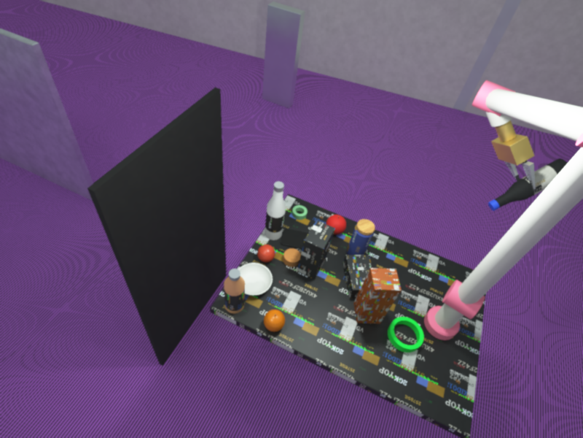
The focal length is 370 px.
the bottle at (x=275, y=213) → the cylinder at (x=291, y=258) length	0.15 m
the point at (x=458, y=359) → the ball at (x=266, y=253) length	0.64 m
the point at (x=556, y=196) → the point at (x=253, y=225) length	1.84 m
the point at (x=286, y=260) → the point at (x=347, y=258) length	0.20 m
